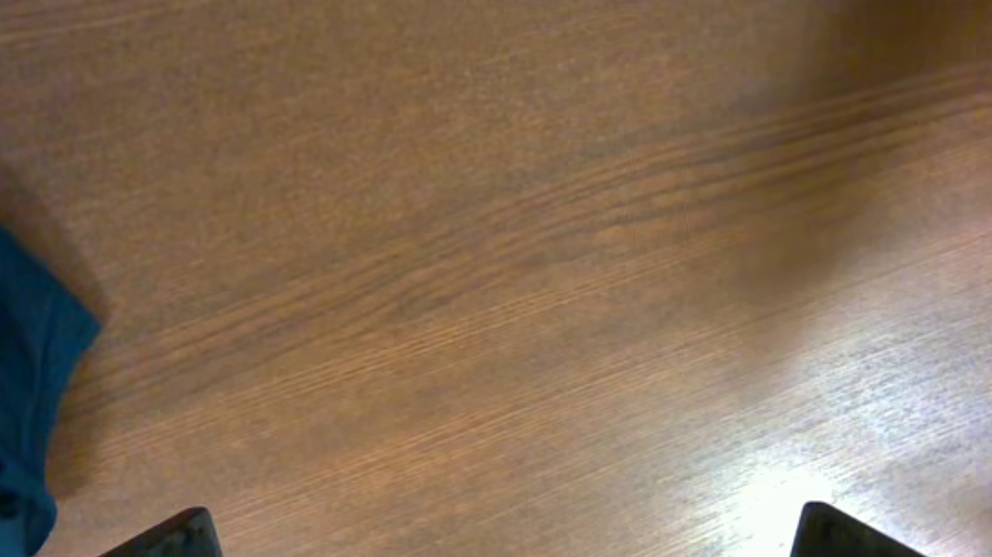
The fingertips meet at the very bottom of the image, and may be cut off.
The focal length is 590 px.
remaining gripper advance to the navy garment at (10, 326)? Roughly is fine.
Answer: about 145mm
Gripper needs to go left or right to reach the navy garment?
Answer: left
